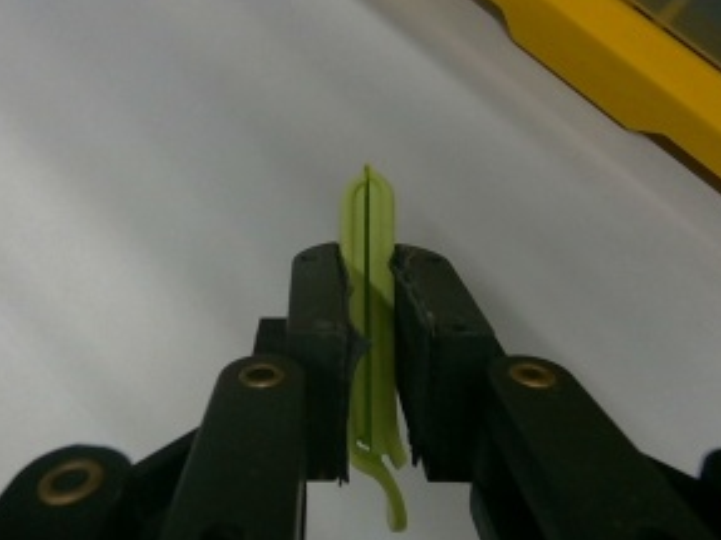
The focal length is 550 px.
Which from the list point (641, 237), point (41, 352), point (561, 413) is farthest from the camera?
point (641, 237)

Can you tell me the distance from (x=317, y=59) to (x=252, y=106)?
1.10 inches

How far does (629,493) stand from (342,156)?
0.451ft

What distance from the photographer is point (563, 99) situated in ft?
0.605

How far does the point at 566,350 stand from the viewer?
0.166 metres

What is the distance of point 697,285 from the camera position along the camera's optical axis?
0.173m

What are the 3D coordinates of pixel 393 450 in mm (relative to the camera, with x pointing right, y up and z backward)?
(5, -27, -83)

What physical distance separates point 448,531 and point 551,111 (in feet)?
0.436

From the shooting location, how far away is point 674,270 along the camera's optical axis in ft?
0.571

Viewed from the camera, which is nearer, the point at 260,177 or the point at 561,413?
the point at 561,413

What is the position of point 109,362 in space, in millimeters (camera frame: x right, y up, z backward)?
(-74, -27, -155)

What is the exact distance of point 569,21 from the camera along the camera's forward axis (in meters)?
0.163

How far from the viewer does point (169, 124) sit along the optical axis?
6.81 inches

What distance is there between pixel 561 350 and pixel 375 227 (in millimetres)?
104

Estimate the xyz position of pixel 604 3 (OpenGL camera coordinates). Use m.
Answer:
(0.071, 0.078, -0.162)

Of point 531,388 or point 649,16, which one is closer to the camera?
point 531,388

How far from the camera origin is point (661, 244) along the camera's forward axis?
0.176 meters

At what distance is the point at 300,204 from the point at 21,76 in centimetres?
10.5

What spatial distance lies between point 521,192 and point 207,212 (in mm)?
99

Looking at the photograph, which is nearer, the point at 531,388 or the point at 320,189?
the point at 531,388

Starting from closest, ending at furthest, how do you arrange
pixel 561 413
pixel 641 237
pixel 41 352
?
pixel 561 413 → pixel 41 352 → pixel 641 237

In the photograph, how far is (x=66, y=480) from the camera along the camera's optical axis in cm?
5.4

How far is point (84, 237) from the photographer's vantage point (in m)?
0.163
